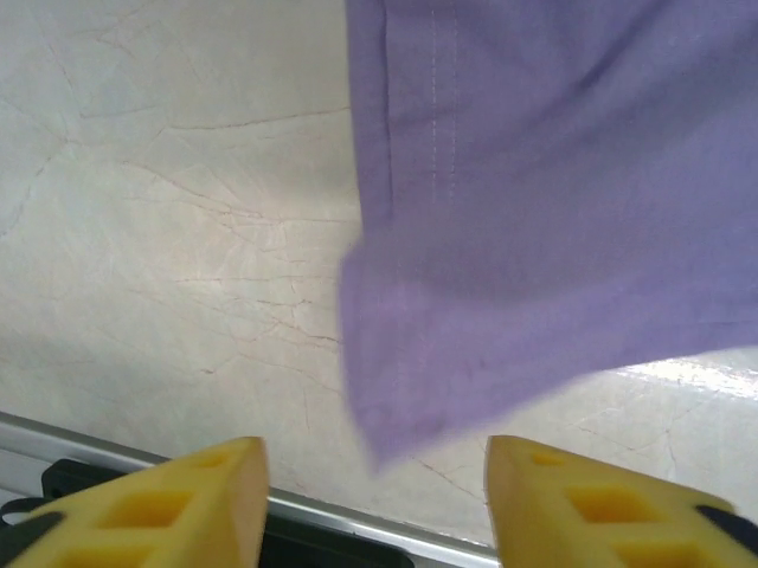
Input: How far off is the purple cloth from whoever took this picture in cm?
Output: 15.3
